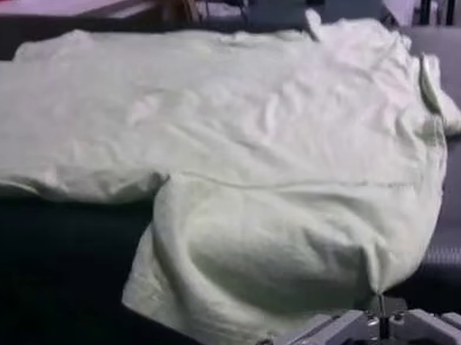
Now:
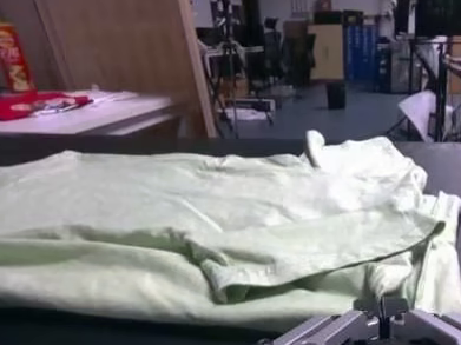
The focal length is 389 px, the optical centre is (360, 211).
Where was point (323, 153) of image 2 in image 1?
[322, 29]
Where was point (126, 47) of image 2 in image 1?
out of view
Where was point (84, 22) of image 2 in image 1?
out of view
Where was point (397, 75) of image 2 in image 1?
out of view
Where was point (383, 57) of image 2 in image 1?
out of view
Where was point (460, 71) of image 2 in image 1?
out of view
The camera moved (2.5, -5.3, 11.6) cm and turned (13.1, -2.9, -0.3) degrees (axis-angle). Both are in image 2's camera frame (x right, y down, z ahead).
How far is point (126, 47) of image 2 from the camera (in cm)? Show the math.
Match in image 1: out of view, so can't triangulate
Depth ≈ 141.6 cm
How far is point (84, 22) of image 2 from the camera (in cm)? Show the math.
Match in image 1: out of view, so can't triangulate
Depth ≈ 136.2 cm
